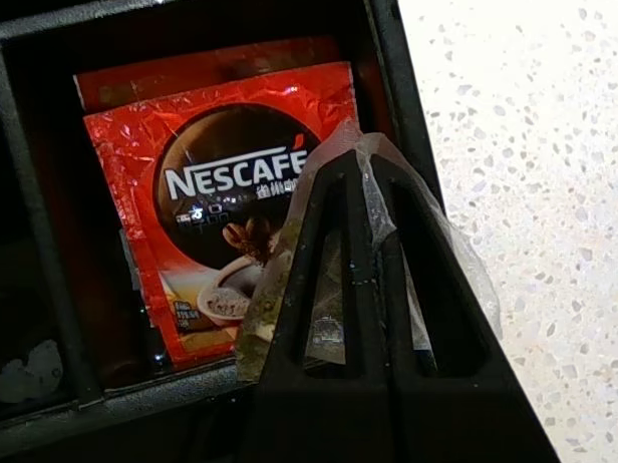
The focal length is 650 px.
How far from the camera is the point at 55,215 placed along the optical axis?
5.47 inches

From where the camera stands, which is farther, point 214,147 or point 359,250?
point 214,147

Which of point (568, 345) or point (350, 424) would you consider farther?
point (568, 345)

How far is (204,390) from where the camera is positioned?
0.457ft

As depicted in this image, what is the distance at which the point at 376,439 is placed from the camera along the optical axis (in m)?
0.074

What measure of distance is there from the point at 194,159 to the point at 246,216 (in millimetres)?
19

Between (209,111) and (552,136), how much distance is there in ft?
0.407

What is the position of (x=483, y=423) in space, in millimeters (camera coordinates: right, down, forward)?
(20, 22, 75)

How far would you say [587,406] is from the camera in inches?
8.20

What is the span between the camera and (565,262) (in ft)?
0.703

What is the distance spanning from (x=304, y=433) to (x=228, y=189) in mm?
96

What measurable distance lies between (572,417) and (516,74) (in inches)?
4.51

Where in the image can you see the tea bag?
[280,282]

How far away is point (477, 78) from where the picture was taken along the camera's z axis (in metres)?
0.223

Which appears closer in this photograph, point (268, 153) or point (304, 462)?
point (304, 462)

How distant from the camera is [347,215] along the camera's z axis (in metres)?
0.111

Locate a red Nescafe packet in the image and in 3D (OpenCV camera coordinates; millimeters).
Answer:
(216, 193), at (-23, -10, 163)

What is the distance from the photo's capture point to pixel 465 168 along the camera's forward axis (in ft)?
0.716

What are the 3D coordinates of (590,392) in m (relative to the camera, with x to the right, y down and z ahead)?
(0.089, 0.051, 0.209)
